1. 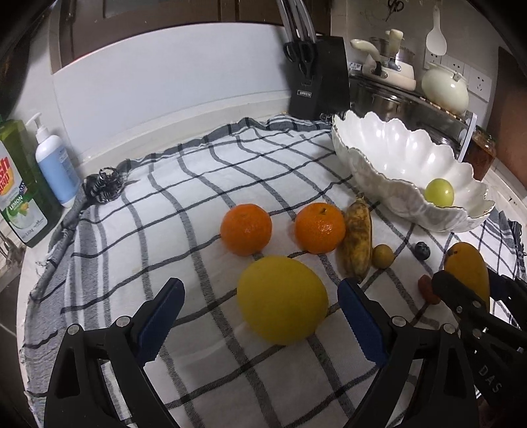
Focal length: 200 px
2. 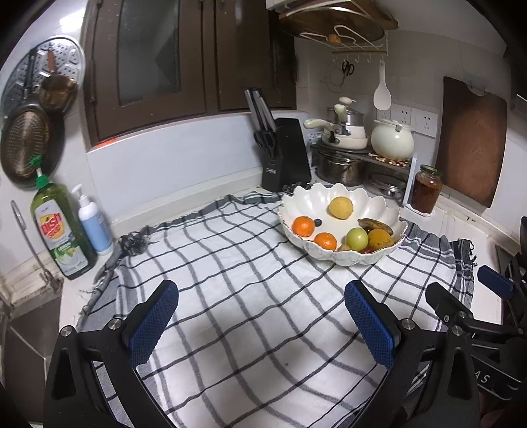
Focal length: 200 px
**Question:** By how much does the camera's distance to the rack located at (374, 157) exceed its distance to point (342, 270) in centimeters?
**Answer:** by 21.5 cm

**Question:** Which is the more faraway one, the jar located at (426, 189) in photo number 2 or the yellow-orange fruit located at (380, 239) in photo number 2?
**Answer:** It would be the jar.

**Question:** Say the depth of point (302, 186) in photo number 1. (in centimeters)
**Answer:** 25.2 cm.

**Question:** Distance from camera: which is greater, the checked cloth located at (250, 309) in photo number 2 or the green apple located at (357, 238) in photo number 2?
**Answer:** It's the green apple.

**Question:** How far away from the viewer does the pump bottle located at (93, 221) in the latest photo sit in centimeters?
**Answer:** The pump bottle located at (93, 221) in the latest photo sits about 35.2 cm away.

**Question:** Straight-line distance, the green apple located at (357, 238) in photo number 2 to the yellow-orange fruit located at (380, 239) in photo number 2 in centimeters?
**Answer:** roughly 4.7 cm

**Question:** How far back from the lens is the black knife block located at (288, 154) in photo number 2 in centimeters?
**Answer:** The black knife block located at (288, 154) in photo number 2 sits about 58.1 cm away.

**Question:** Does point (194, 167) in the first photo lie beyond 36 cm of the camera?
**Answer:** no

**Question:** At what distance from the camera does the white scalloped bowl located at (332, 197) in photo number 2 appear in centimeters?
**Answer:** 51.3 cm or so.

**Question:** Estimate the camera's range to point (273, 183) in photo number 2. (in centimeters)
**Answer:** It's 62.9 cm away.

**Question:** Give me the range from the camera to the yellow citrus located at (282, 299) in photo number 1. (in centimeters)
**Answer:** Roughly 10.4 cm from the viewpoint.

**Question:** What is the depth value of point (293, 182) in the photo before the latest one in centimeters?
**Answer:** 25.8 cm, roughly.

